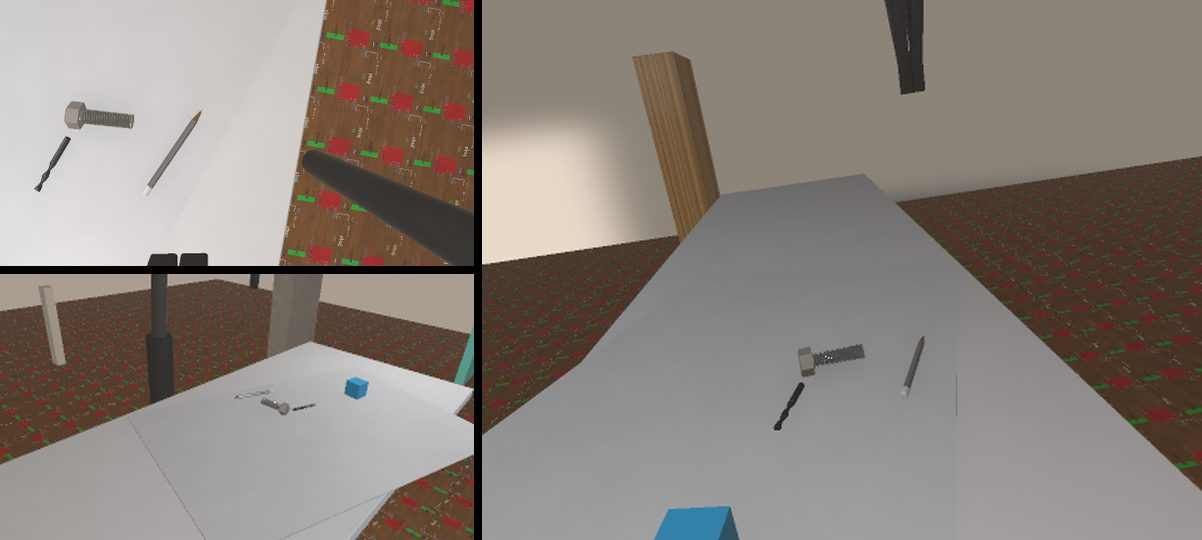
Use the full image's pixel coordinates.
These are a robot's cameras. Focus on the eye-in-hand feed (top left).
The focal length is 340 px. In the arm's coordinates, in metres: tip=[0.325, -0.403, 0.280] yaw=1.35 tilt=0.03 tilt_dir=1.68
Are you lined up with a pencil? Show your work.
Pencil: at (172, 153)
Spot straight below the gripper: (191, 151)
Offset right in the picture ≈ -0.020 m
Offset up in the picture ≈ 0.000 m
Picture right, in the arm's axes = (cos(yaw), sin(yaw)) = (cos(1.35), sin(1.35)) = (0.219, 0.976)
Picture up, in the arm's axes = (-sin(yaw), cos(yaw)) = (-0.976, 0.219)
Move = offset right × picture right + offset up × picture up = -0.020 × (0.219, 0.976) + 0.000 × (-0.976, 0.219) = (-0.004, -0.020) m
Goal = tip + move = (0.325, -0.403) + (-0.004, -0.020) = (0.321, -0.423) m
Distance to move = √((-0.004)² + (-0.020)²) = 0.02040 m
Lined up (within 0.02 m)? 0.02040 ≥ 0.02, so no
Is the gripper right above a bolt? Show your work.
Bolt: at (91, 116)
Spot straight below the gripper: (191, 151)
Offset right in the picture ≈ -0.102 m
Offset up in the picture ≈ 0.042 m
Picture right, in the arm's axes = (cos(yaw), sin(yaw)) = (cos(1.35), sin(1.35)) = (0.219, 0.976)
Picture up, in the arm's axes = (-sin(yaw), cos(yaw)) = (-0.976, 0.219)
Move = offset right × picture right + offset up × picture up = -0.102 × (0.219, 0.976) + 0.042 × (-0.976, 0.219) = (-0.063, -0.090) m
Goal = tip + move = (0.325, -0.403) + (-0.063, -0.090) = (0.262, -0.493) m
Distance to move = √((-0.063)² + (-0.090)²) = 0.110 m
Lined up (within 0.02 m)? 0.110 ≥ 0.02, so no
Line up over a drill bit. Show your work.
Drill bit: at (53, 162)
Spot straight below the gripper: (191, 151)
Offset right in the picture ≈ -0.147 m
Offset up in the picture ≈ -0.007 m
Picture right, in the arm's axes = (cos(yaw), sin(yaw)) = (cos(1.35), sin(1.35)) = (0.219, 0.976)
Picture up, in the arm's axes = (-sin(yaw), cos(yaw)) = (-0.976, 0.219)
Move = offset right × picture right + offset up × picture up = -0.147 × (0.219, 0.976) + (-0.007) × (-0.976, 0.219) = (-0.025, -0.145) m
Goal = tip + move = (0.325, -0.403) + (-0.025, -0.145) = (0.300, -0.548) m
Distance to move = √((-0.025)² + (-0.145)²) = 0.147 m
Lined up to begin with (within 0.02 m)? 0.147 ≥ 0.02, so no
